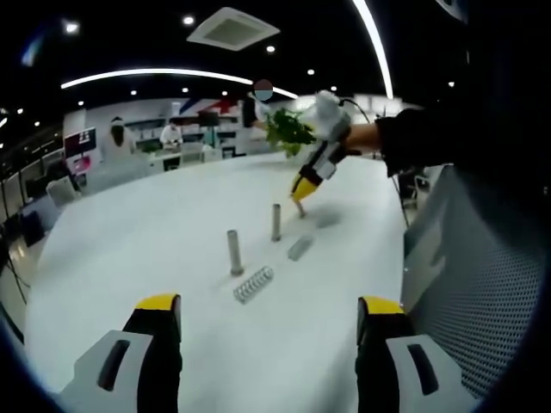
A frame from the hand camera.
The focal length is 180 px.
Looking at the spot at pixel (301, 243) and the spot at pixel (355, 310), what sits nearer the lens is the spot at pixel (355, 310).
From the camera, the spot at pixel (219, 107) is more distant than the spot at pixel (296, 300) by three hundred ninety-four centimetres.
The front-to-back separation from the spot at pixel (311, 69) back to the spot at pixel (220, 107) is ninety-four centimetres.
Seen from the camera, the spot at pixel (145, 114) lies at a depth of two hundred eighty-eight centimetres.
